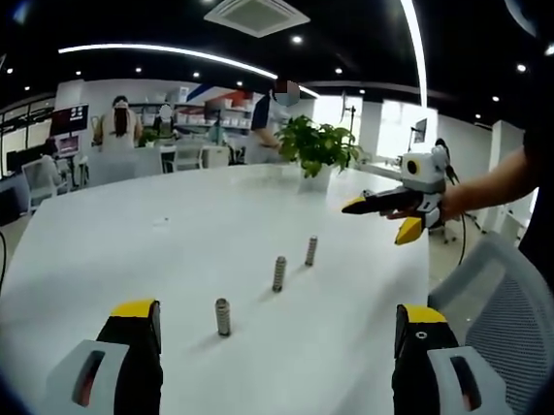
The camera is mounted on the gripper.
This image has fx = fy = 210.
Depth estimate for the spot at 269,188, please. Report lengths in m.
Around 0.845 m.
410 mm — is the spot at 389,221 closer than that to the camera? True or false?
False.
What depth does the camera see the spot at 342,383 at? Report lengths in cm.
Around 14.4 cm.
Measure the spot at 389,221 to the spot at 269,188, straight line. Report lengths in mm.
Around 485 mm.
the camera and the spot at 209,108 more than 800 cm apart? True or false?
False.
